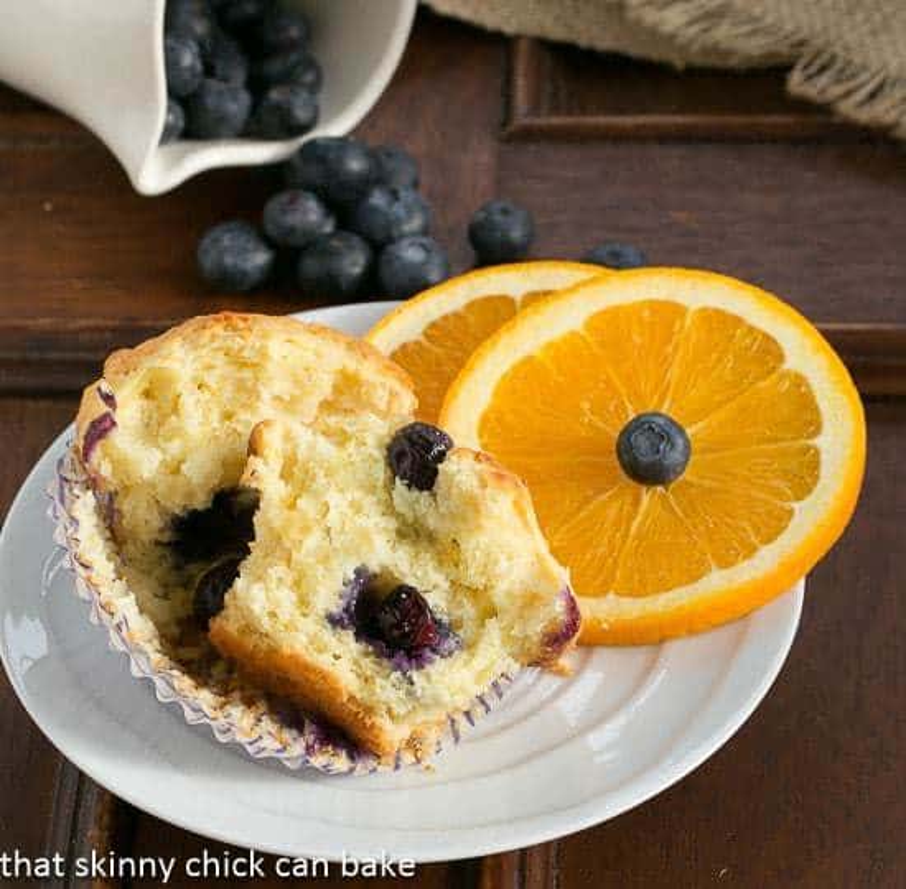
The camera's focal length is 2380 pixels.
The distance of the muffin at (247, 535) from the purple patterned cupcake liner at (193, 695) is about 0.032 m.
Seen from the camera, of the blueberry at (331, 168) and the muffin at (247, 535) the further one is the blueberry.
As the crow flies, the orange slice at (730, 427) to the pile of blueberry at (359, 229) is 0.117 m.
Measured from the camera, the farther of the purple patterned cupcake liner at (193, 695) and the pile of blueberry at (359, 229) is the pile of blueberry.
